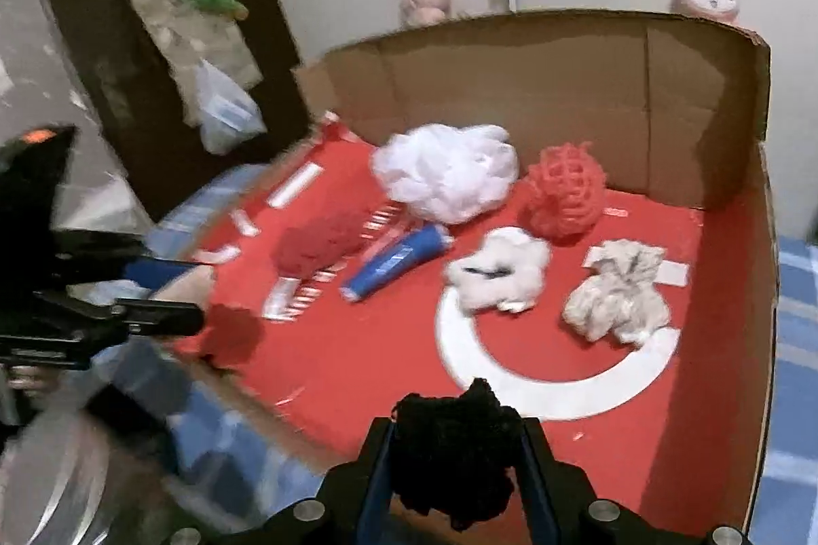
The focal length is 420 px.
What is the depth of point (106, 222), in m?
0.870
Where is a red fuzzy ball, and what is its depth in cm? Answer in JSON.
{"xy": [567, 183], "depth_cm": 22.4}
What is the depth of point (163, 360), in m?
0.287
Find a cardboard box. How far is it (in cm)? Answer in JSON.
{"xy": [668, 97], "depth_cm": 21.1}
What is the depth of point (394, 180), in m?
0.275
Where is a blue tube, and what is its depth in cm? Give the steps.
Position in the image: (423, 244)
Edges: (341, 291), (446, 231)
Size in pixels = sqrt((446 - 341)**2 + (291 - 231)**2) = 121 px
Actual size ~ 7.9 cm
Distance from the camera = focal length * actual size / size in pixels = 420 * 7.9 / 121 = 27.4 cm
